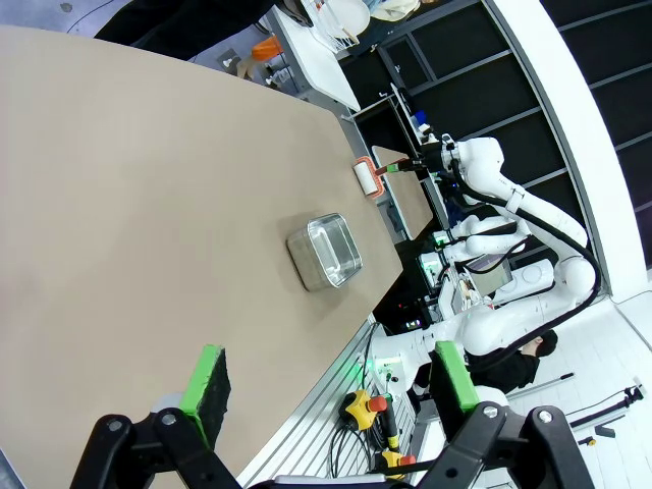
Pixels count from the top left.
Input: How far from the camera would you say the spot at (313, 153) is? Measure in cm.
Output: 91 cm.
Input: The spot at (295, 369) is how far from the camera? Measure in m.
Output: 0.53 m.
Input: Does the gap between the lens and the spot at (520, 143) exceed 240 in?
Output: No.
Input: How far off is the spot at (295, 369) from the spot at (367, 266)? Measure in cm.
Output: 45 cm.
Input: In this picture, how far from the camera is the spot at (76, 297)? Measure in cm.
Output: 29 cm.
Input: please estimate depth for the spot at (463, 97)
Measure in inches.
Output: 145 in.
